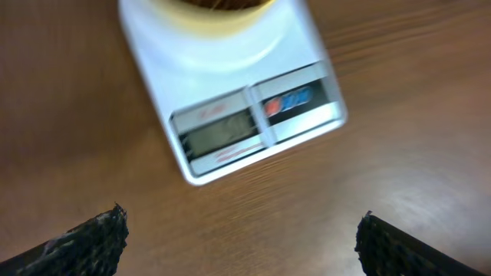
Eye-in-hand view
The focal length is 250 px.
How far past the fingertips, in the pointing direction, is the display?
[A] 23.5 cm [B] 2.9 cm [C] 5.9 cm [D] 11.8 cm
D
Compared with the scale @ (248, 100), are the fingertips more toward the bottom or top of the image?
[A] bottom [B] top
A
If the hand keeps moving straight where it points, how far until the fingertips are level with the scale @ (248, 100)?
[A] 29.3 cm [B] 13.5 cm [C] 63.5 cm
B
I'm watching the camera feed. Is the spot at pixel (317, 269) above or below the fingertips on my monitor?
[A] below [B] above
A
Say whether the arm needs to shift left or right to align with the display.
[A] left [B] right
A
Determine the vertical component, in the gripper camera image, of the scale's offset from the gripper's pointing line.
0.7 cm up.
